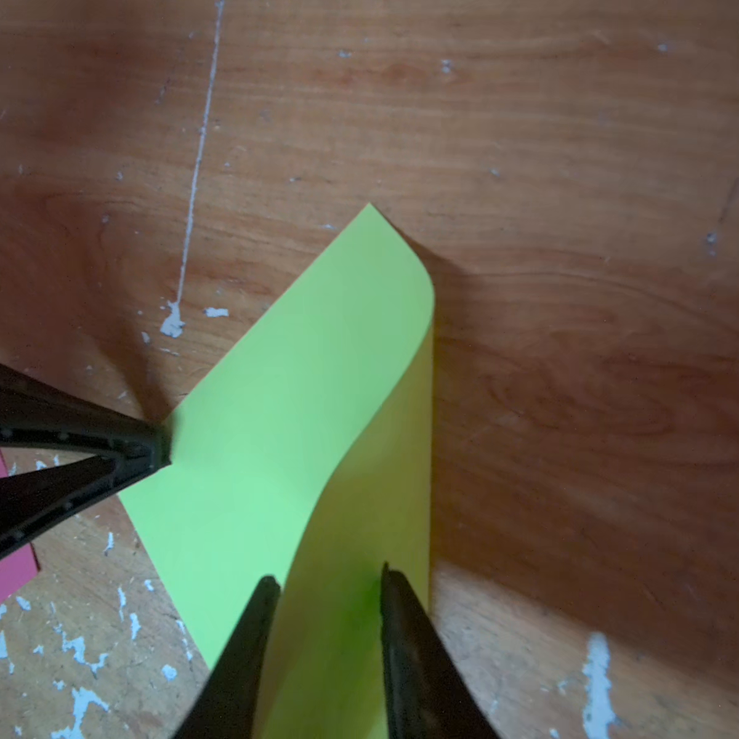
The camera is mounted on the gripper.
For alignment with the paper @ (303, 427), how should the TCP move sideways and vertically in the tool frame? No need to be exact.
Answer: Left 1 centimeter, then up 1 centimeter.
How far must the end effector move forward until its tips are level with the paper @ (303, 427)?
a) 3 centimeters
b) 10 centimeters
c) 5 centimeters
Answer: c
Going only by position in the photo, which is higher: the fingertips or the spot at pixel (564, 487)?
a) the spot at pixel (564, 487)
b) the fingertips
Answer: a
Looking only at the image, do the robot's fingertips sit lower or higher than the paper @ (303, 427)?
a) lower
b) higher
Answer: a
